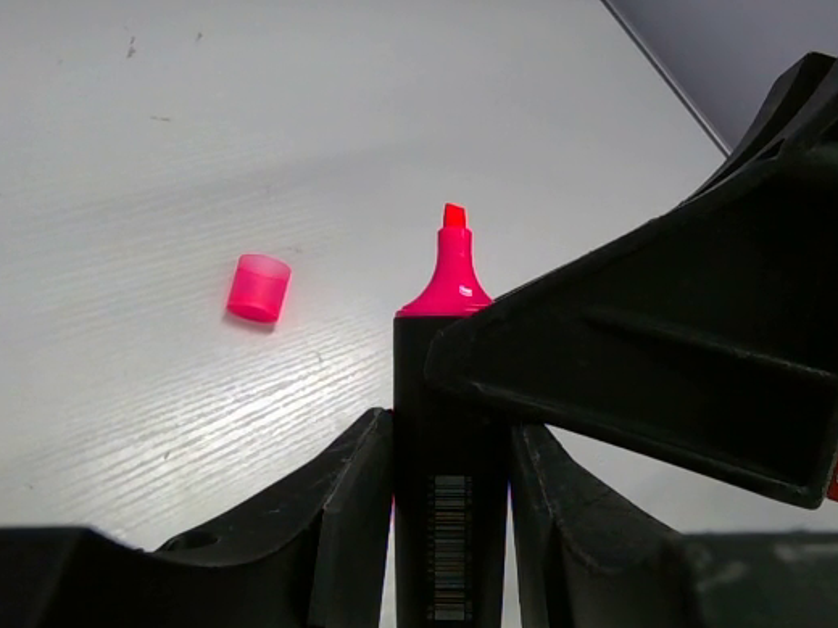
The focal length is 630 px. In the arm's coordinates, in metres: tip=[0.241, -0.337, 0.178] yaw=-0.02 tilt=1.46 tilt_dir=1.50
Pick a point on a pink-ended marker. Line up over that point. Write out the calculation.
Pink-ended marker: pixel (448, 448)
Where the gripper would land: (451, 422)
Error right in the picture ≈ -0.005 m
Error up in the picture ≈ -0.011 m
Picture right, in the arm's axes = (cos(yaw), sin(yaw)) = (cos(-0.02), sin(-0.02)) = (1.000, -0.020)
Picture up, in the arm's axes = (-sin(yaw), cos(yaw)) = (0.020, 1.000)
Move = error right × picture right + error up × picture up = -0.005 × (1.000, -0.020) + (-0.011) × (0.020, 1.000) = (-0.005, -0.011) m
New position = tip + move = (0.241, -0.337) + (-0.005, -0.011) = (0.236, -0.348) m
Distance to move = √((-0.005)² + (-0.011)²) = 0.012 m
Already lined up (within 0.02 m)? 0.012 < 0.02, so yes
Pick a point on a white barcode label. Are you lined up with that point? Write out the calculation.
White barcode label: pixel (448, 490)
Where the gripper would land: (451, 422)
Error right in the picture ≈ -0.003 m
Error up in the picture ≈ -0.019 m
Picture right, in the arm's axes = (cos(yaw), sin(yaw)) = (cos(-0.02), sin(-0.02)) = (1.000, -0.020)
Picture up, in the arm's axes = (-sin(yaw), cos(yaw)) = (0.020, 1.000)
Move = error right × picture right + error up × picture up = -0.003 × (1.000, -0.020) + (-0.019) × (0.020, 1.000) = (-0.003, -0.019) m
New position = tip + move = (0.241, -0.337) + (-0.003, -0.019) = (0.238, -0.356) m
Distance to move = √((-0.003)² + (-0.019)²) = 0.019 m
Lined up (within 0.02 m)? 0.019 < 0.02, so yes
